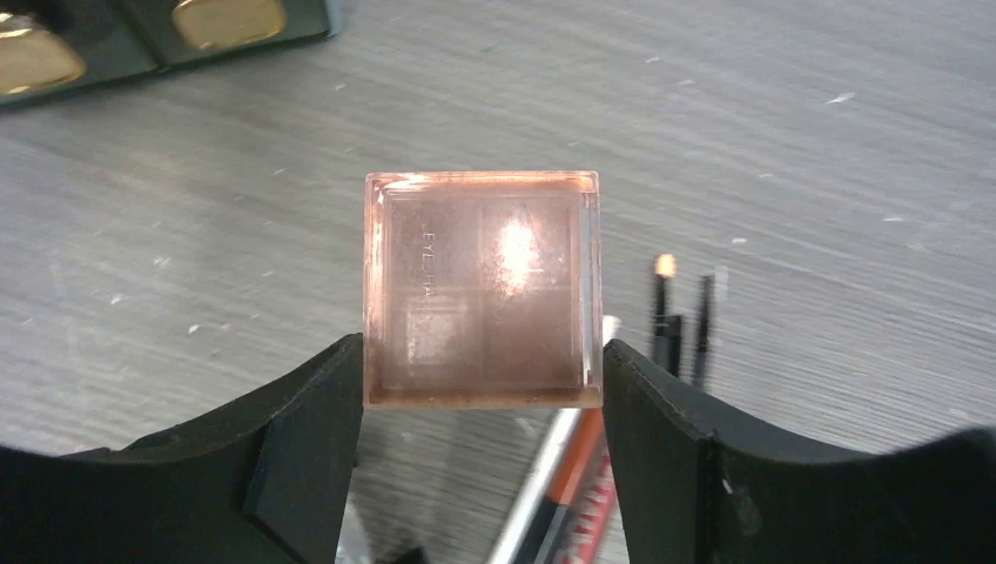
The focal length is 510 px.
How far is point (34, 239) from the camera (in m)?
0.212
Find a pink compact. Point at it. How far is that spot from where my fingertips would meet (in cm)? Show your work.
Where the fingertips would meet: at (481, 350), depth ≈ 14.9 cm
Pink compact: at (482, 255), depth ≈ 14.8 cm
Forward = object depth - fingertip depth = 14.8 - 14.9 = -0.1 cm
Right of the fingertips ≈ 0.0 cm
Down from the fingertips ≈ -2.8 cm
Total distance = √(forward² + right² + down²) = √((-0.1)² + 0.0² + (-2.8)²) = 2.8 cm
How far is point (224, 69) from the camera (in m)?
0.243
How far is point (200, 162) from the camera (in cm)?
22.9
